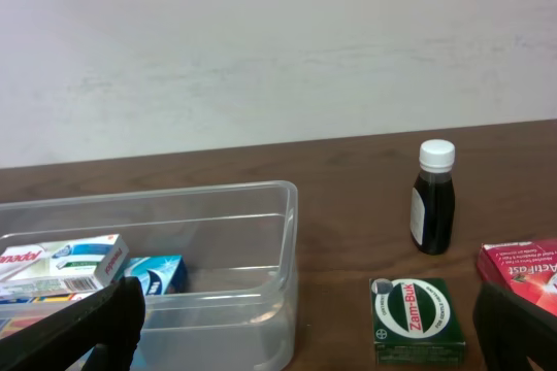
Query: the dark bottle at (431, 210), width
Use a full sentence.
Result: The dark bottle at (431, 210) has a width of 37 millimetres.
Query: How far are the dark bottle at (431, 210) and the container at (219, 328) from each other? Use a full sentence.
Result: The distance separating the dark bottle at (431, 210) and the container at (219, 328) is roughly 211 millimetres.
Query: The dark bottle at (431, 210) or the container at (219, 328): which one is farther away from the camera? Use a full sentence.
Result: Comparing how far the dark bottle at (431, 210) and the container at (219, 328) are from the camera, the farther is the dark bottle.
